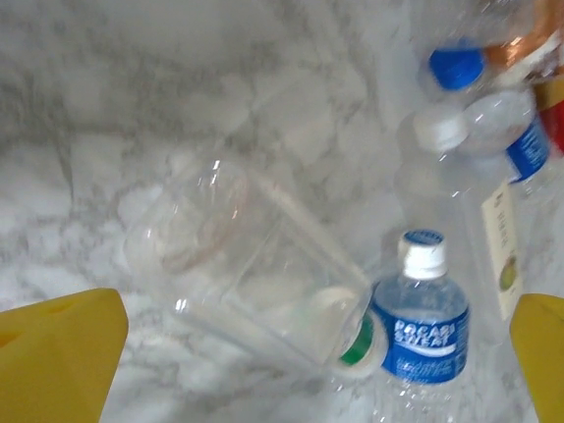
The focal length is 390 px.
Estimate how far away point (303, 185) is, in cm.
21.3
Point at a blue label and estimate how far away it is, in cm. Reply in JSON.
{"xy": [426, 353], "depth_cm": 23.1}
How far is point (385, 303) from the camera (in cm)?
24.6
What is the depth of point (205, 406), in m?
0.200
